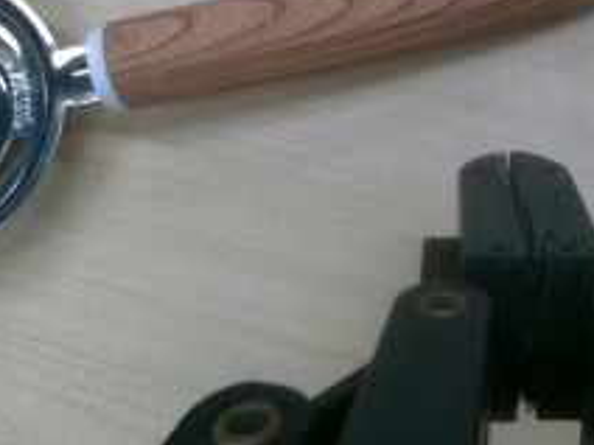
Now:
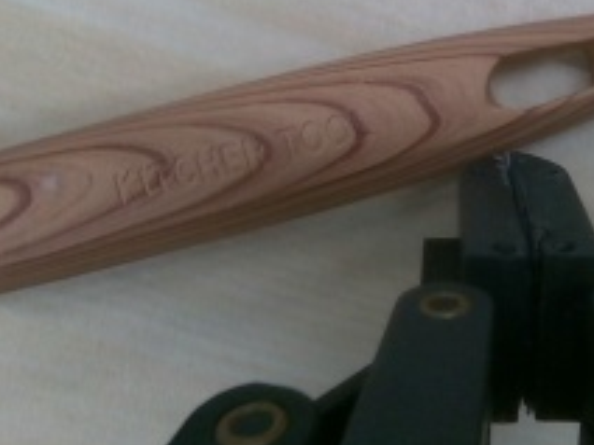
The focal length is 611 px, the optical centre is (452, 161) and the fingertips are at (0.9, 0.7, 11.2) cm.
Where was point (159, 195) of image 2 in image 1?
[276, 25]
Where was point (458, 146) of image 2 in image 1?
[479, 9]
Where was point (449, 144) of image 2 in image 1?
[473, 6]
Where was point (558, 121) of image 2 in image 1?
[551, 0]
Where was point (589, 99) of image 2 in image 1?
out of view
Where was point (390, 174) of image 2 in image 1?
[432, 27]
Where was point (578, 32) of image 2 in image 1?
out of view
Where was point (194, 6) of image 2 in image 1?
out of view
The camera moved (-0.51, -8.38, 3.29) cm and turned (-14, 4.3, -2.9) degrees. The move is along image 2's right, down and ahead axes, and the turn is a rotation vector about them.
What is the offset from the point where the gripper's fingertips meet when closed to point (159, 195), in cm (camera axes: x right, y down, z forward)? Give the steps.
Match in image 1: (276, 25)
Lens distortion: small
Corrected for the turn = (276, 25) rotated by (14, -4.3, 2.9) degrees = (218, -162)
Disparity in y = -162 - 195 = -357 px
Pixels from centre = -162 - 161 = -323 px
Depth = (focal length * move down - pixels from centre * move ahead) / disparity = (611 * (-8.38) - (-323) * 3.29) / (-357) = (-5120.18 - (-1062.67)) / (-357) = -4057.51 / (-357) = 11.4 cm
Right of the camera = (x - centre x) * depth / focal length = (159 - 452) * 11.4 / 611 = -5.5 cm
Down from the camera = (y - centre y) * depth / focal length = (195 - 161) * 11.4 / 611 = 0.6 cm
Offset = (right, down, depth) - fingertips = (-5.5, 0.6, 11.4) - (0.9, 0.7, 11.2) = (-6.4, -0.1, 0.2) cm
Between the fingers? no
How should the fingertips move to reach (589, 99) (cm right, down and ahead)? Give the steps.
Match in image 1: out of view, so can't triangulate
Depth ~ 12.0 cm
Right of the camera = (x - centre x) * depth / focal length = (589 - 452) * 12.0 / 611 = 2.7 cm
Down from the camera = (y - centre y) * depth / focal length = (99 - 161) * 12.0 / 611 = -1.2 cm
Offset = (right, down, depth) - fingertips = (2.7, -1.2, 12.0) - (0.9, 0.7, 11.2) = (1.8, -1.9, 0.8) cm
Between the fingers? maybe
